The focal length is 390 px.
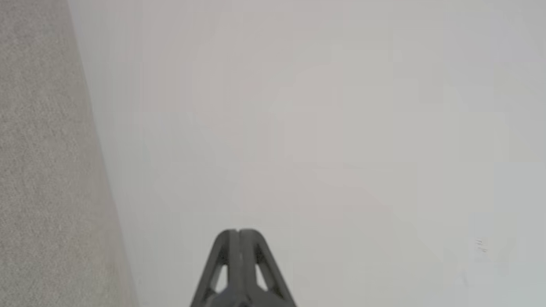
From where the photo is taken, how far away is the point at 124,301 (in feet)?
1.442

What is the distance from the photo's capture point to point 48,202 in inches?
10.53

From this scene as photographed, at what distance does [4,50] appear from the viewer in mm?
229

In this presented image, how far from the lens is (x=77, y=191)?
1.049 feet

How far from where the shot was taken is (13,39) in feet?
0.792

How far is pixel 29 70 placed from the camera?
25.7 cm

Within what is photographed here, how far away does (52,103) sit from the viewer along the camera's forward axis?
28.6cm

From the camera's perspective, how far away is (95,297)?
34.3cm

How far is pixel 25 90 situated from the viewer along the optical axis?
0.250m
